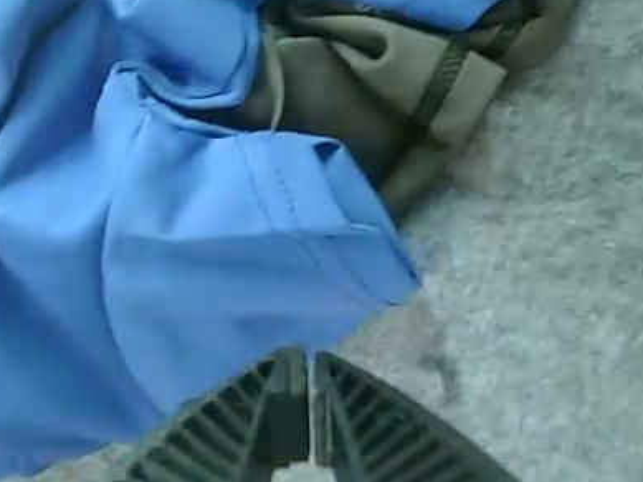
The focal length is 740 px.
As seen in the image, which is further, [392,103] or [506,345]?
[506,345]

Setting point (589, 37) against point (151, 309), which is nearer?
point (151, 309)

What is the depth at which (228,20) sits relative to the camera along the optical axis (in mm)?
187

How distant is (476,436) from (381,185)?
0.297 feet

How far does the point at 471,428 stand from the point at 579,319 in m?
0.05

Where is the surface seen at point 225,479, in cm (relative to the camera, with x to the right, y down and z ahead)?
(-1.2, 3.1, 9.7)

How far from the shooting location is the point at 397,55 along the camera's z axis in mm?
204

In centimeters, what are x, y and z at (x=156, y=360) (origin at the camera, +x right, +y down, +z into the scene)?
(-4.5, 3.3, 20.5)

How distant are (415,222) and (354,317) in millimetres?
47

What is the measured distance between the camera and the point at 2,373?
20.4cm

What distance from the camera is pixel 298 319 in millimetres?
209

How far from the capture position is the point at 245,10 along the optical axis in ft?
0.66

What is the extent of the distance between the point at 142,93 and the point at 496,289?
0.13m

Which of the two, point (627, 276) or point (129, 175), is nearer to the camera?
point (129, 175)

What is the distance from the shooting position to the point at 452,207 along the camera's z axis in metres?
0.24

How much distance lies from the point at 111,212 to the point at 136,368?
5.1cm

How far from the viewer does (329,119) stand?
21.0 cm

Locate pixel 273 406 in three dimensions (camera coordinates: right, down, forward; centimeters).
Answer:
(-0.7, 2.6, 11.7)

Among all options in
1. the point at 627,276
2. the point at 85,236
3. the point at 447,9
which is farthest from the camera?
the point at 627,276

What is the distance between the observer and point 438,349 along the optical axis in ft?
0.81

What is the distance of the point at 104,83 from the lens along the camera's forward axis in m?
0.19

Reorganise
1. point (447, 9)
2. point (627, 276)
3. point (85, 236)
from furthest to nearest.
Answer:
1. point (627, 276)
2. point (447, 9)
3. point (85, 236)

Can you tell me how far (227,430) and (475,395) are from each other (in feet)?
0.51
